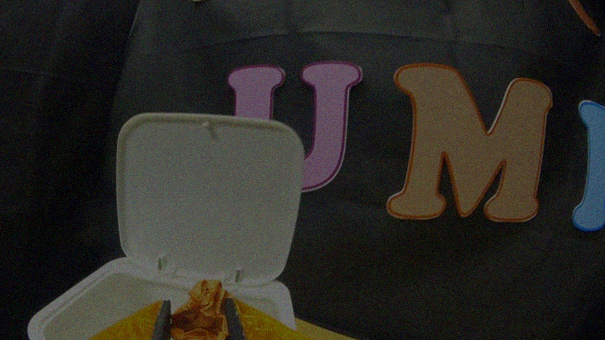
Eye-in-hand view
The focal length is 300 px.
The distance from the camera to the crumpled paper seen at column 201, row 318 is 12.6 cm.
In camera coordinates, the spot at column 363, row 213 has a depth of 61.4 cm.
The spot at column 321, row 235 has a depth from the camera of 64.1 cm.
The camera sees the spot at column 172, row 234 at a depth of 29.9 cm.
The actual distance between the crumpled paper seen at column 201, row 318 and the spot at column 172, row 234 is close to 19.8 cm.
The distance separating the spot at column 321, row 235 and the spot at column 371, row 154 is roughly 21.9 cm.
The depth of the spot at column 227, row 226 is 30.5 cm.
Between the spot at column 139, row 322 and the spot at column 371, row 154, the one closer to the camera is the spot at column 139, row 322.
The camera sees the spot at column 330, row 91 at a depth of 60.8 cm.
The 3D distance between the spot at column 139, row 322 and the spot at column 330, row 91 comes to 58.6 cm.
